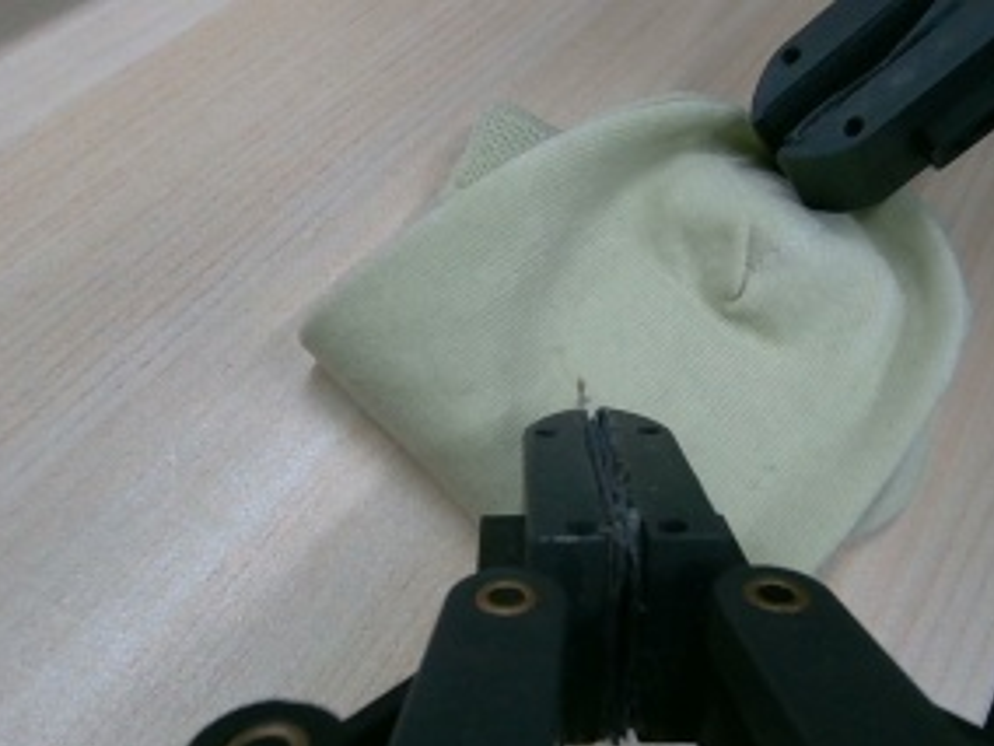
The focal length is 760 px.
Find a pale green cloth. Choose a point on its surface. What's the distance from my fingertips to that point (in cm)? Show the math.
Where the fingertips would meet: pixel (596, 471), depth ~ 11.4 cm
Pale green cloth: pixel (617, 271), depth ~ 12.5 cm
Forward = object depth - fingertip depth = 12.5 - 11.4 = 1.1 cm
Right of the fingertips ~ 0.4 cm
Down from the fingertips ~ -3.2 cm
Straight-line distance = sqrt(forward**2 + right**2 + down**2) = sqrt(1.1**2 + 0.4**2 + (-3.2)**2) = 3.4 cm
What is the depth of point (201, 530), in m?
0.11
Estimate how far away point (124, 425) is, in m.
0.12
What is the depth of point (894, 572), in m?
0.13
